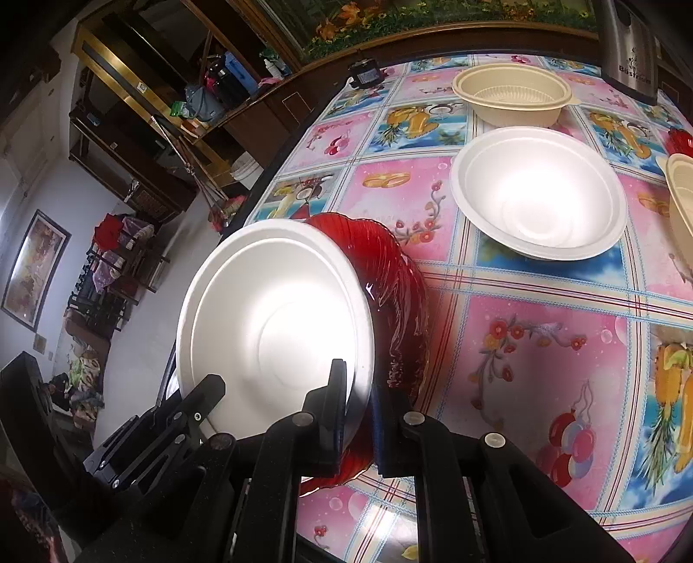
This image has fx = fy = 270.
Query: What is the range offset of the spot at (545, 441) behind the spot at (325, 420), in centimetres? Just the number.
Result: 3
Query: For the spot at (545, 150) and the spot at (282, 82), whose distance to the camera is larger?
Result: spot at (282, 82)
Query: How far off is the spot at (206, 232) from whoever took this picture, in centimetres? Just the number.
Result: 226
